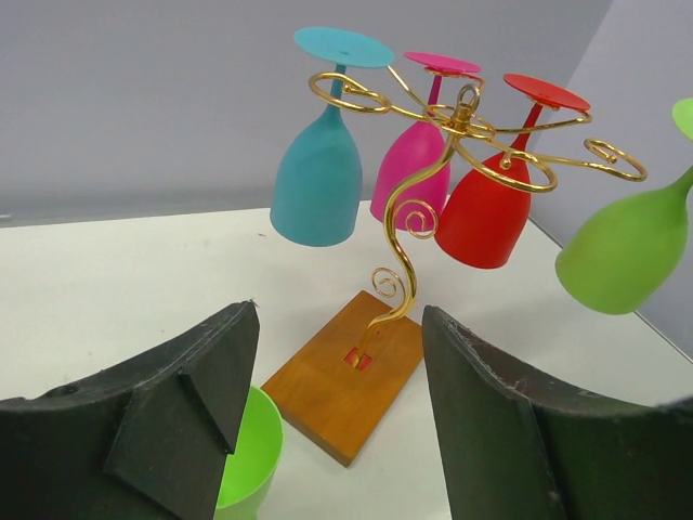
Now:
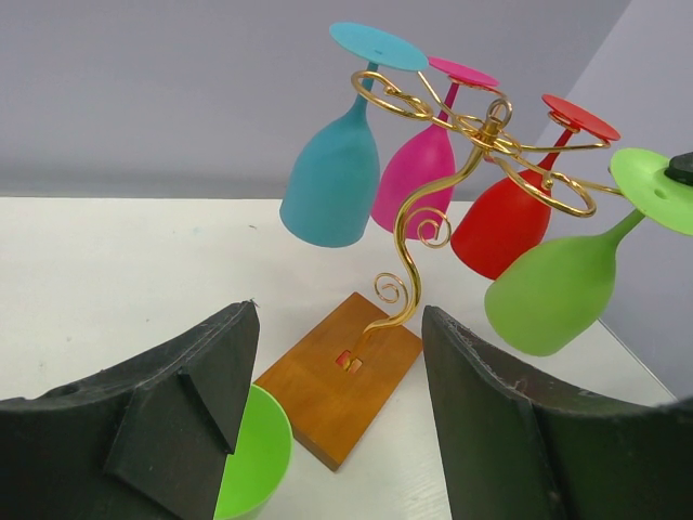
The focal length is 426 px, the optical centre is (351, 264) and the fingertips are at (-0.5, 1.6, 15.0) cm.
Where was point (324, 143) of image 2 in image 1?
[303, 146]
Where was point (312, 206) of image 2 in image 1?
[299, 208]
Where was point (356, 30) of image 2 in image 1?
[324, 35]
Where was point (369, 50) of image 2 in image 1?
[335, 52]
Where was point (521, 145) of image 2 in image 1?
[495, 128]
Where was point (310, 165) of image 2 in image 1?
[292, 169]
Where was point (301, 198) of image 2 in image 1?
[288, 202]
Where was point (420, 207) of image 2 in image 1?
[406, 200]
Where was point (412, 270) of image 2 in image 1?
[405, 263]
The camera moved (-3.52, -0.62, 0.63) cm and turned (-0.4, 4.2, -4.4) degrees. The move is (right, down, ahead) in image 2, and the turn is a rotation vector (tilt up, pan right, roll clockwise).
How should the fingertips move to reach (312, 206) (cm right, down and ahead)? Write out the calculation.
In image 1: (299, 208)
Lens distortion: small
Without the rotation = (299, 208) rotated by (0.4, -4.2, 4.4) degrees = (272, 199)
Parallax in x = 272 - 312 = -40 px
Pixels from centre = 272 - 351 = -79 px
Depth = (focal length × move right - pixels from centre × move ahead) / parallax = (426 × (-3.52) - (-79) × 0.63) / (-40) = (-1499.52 - (-49.77)) / (-40) = -1449.75 / (-40) = 36.2 cm
Right of the camera = (x - centre x) × depth / focal length = (312 - 351) × 36.2 / 426 = -3.3 cm
Down from the camera = (y - centre y) × depth / focal length = (206 - 264) × 36.2 / 426 = -4.9 cm
From the fingertips = (right, down, depth) - fingertips = (-3.3, -4.9, 36.2) - (-0.5, 1.6, 15.0) = (-2.8, -6.5, 21.2) cm
If I closed now, would that point be between the fingertips? no
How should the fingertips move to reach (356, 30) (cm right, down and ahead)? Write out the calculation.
In image 1: (324, 35)
Lens distortion: small
Without the rotation = (324, 35) rotated by (0.4, -4.2, 4.4) degrees = (310, 27)
Parallax in x = 310 - 356 = -46 px
Pixels from centre = 310 - 351 = -41 px
Depth = (focal length × move right - pixels from centre × move ahead) / parallax = (426 × (-3.52) - (-41) × 0.63) / (-46) = (-1499.52 - (-25.83)) / (-46) = -1473.69 / (-46) = 32.0 cm
Right of the camera = (x - centre x) × depth / focal length = (356 - 351) × 32.0 / 426 = 0.4 cm
Down from the camera = (y - centre y) × depth / focal length = (30 - 264) × 32.0 / 426 = -17.6 cm
From the fingertips = (right, down, depth) - fingertips = (0.4, -17.6, 32.0) - (-0.5, 1.6, 15.0) = (0.9, -19.2, 17.0) cm
If I closed now, would that point be between the fingertips? no
